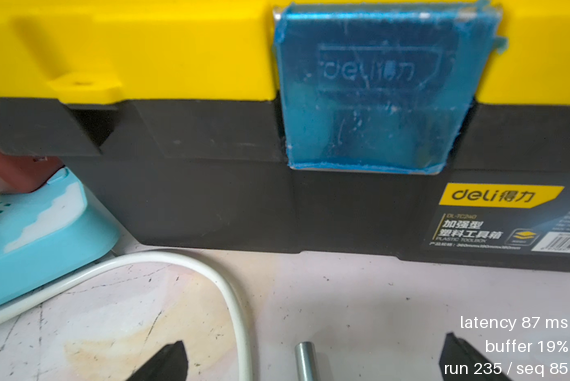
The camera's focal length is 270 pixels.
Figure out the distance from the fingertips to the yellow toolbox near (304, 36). 0.097 m
